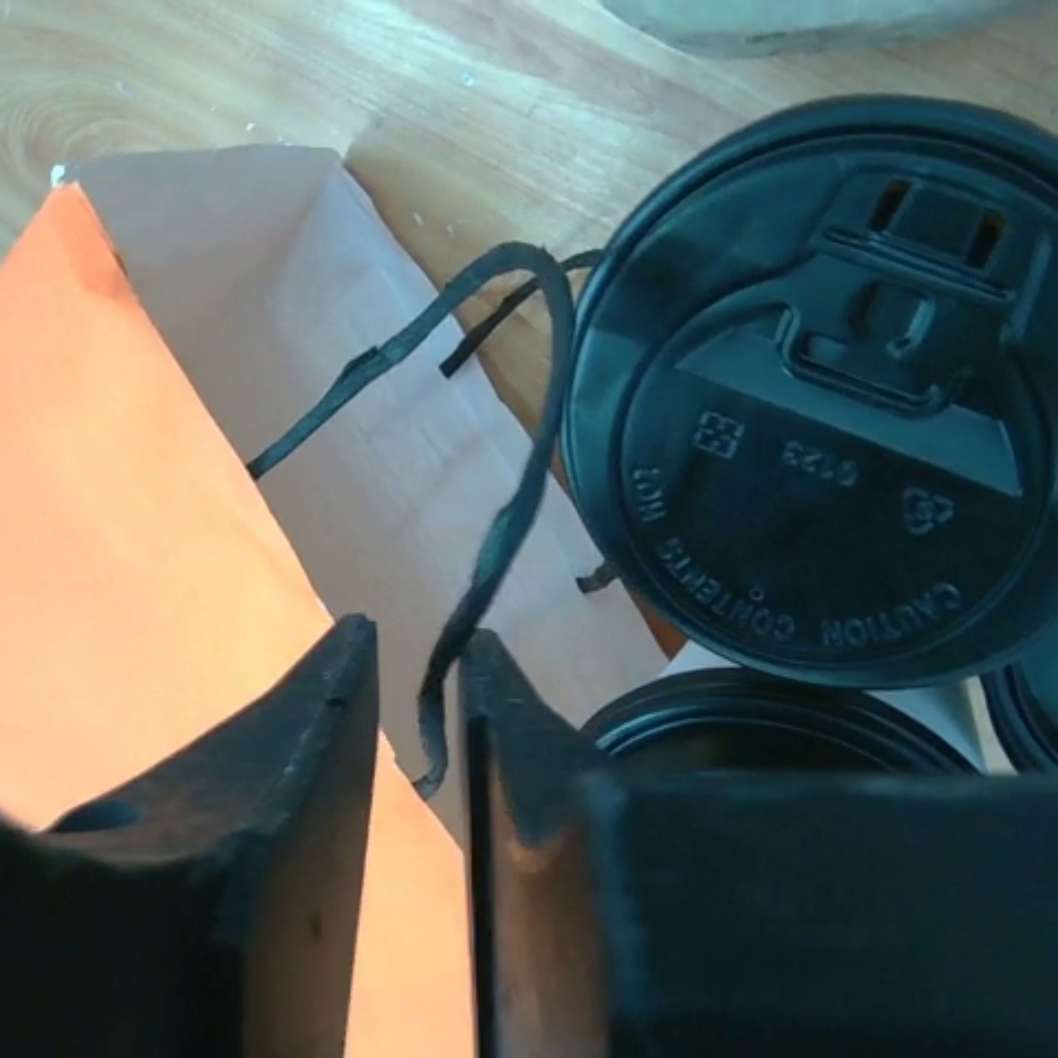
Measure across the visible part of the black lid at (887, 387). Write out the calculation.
Actual size ≈ 8.6 cm
Endpoints: (847, 684), (927, 99)
Size in the image = √((927 - 847)² + (684 - 99)²) = 590 px
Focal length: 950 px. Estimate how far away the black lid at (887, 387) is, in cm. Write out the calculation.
Distance from the camera = focal length · actual size / size in the image = 950 · 8.6 / 590 = 13.8 cm
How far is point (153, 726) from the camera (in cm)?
22.9
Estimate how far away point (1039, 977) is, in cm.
3.0
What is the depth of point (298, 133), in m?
0.287
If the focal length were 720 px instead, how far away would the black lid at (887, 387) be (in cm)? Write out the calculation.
Distance from the camera = focal length · actual size / size in the image = 720 · 8.6 / 590 = 10.5 cm
